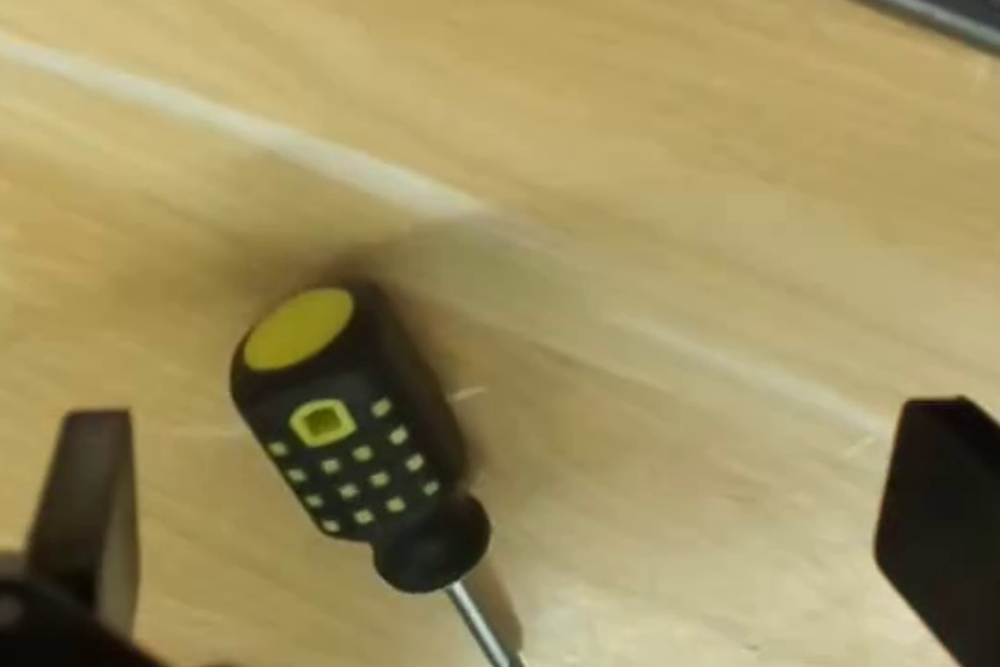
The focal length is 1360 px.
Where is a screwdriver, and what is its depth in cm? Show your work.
Pixel: (331, 381)
Edges: (332, 536), (466, 452)
Apparent size = sqrt((466 - 332)^2 + (536 - 452)^2) = 158 px
Real size: about 2.8 cm
Distance from the camera = focal length * real size / apparent size = 1360 * 2.8 / 158 = 24.1 cm
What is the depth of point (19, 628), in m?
0.112
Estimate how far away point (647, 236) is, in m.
0.238
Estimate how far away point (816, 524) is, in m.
0.265
